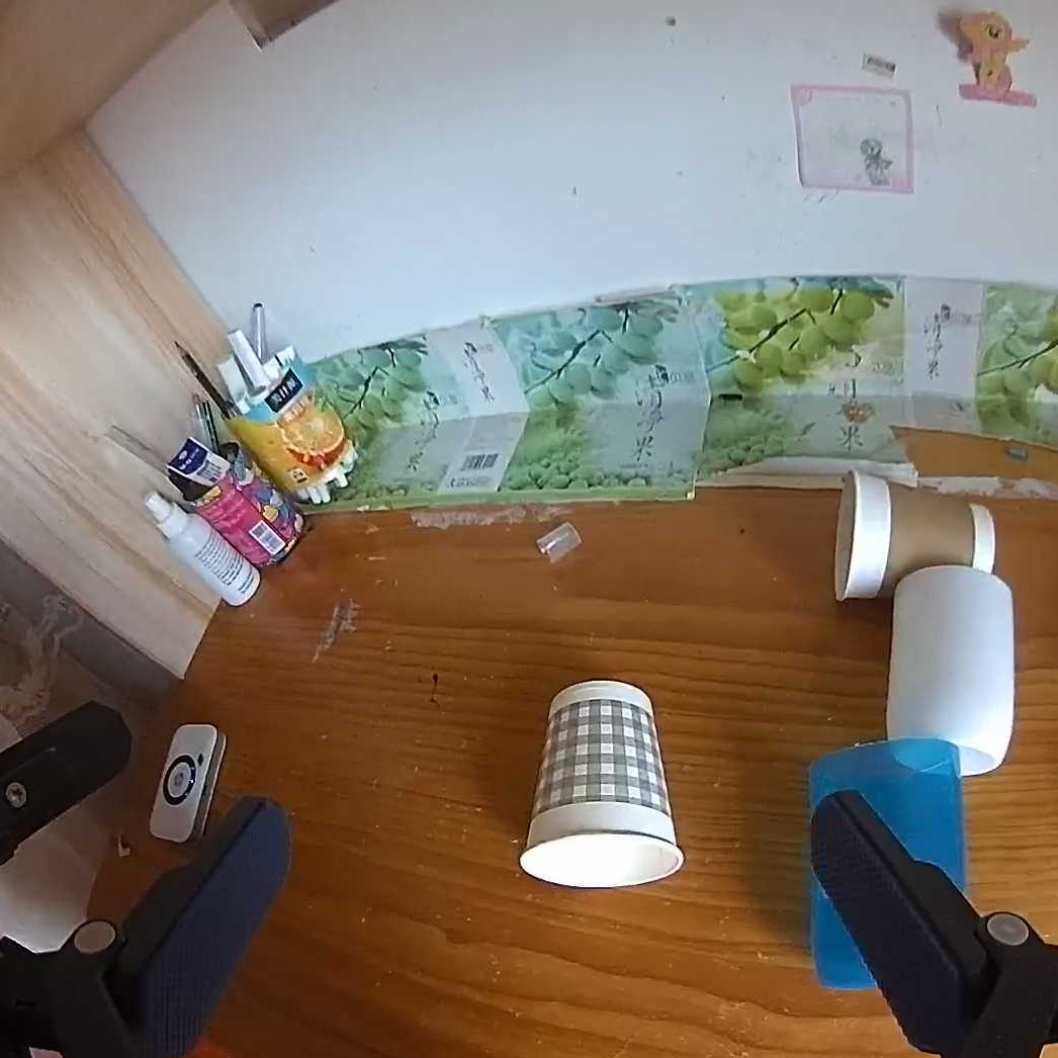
Which way should I slide the crop box to centre the white cup seen at (950, 686), right or left? Answer: right
From the camera's view, which side of the white cup seen at (950, 686) should I push, left or right, to slide it toward the grey checked paper cup seen at (602, 813)? Answer: right
